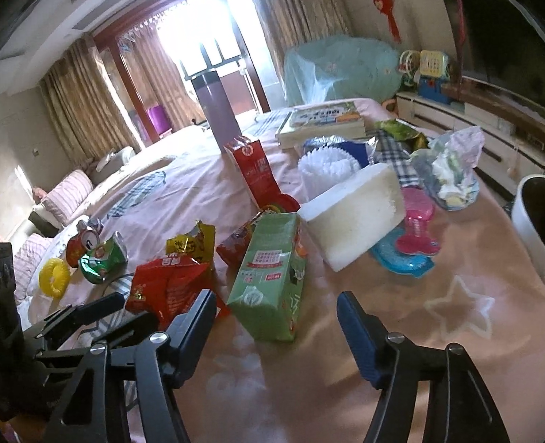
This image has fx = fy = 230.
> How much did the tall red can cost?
The photo can't show what the red can cost, so I can't tell.
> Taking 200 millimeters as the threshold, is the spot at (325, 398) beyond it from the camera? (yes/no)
no
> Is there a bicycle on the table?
No, there is no bicycle on the table.
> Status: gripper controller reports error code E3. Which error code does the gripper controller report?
The gripper controller reports error code E3.
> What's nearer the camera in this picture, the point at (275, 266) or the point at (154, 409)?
the point at (154, 409)
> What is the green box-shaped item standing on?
It is standing on the table.
